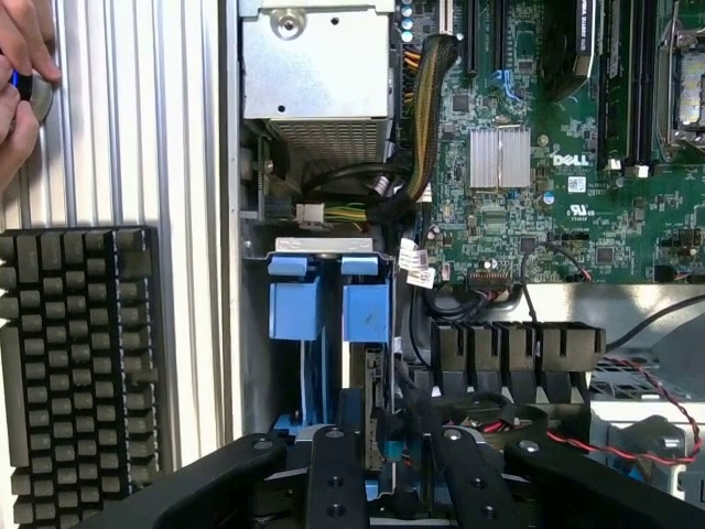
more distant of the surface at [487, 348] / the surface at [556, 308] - the surface at [556, 308]
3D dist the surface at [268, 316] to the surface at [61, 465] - 26.3 centimetres
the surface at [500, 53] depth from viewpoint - 32.0 centimetres
